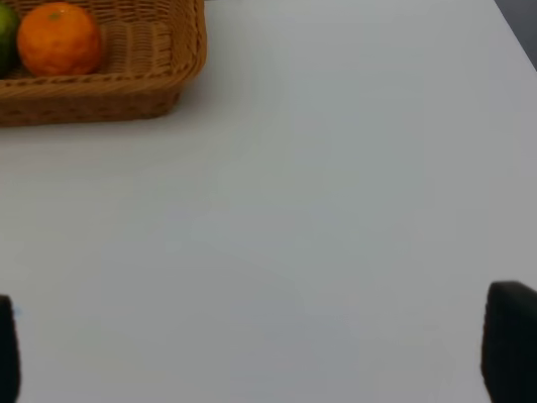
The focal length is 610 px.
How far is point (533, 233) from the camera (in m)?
0.450
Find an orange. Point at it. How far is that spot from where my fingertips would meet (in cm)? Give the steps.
Where the fingertips would meet: at (252, 321), depth ≈ 12.0 cm
Orange: at (59, 36), depth ≈ 52.7 cm
Ahead = object depth − fingertip depth = 52.7 − 12.0 = 40.7 cm
Right of the fingertips ≈ -15.0 cm
Down from the fingertips ≈ -14.1 cm
Straight-line distance = √(ahead² + right² + down²) = √(40.7² + (-15.0)² + (-14.1)²) = 45.6 cm
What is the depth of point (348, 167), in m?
0.500
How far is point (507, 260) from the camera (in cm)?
43.6
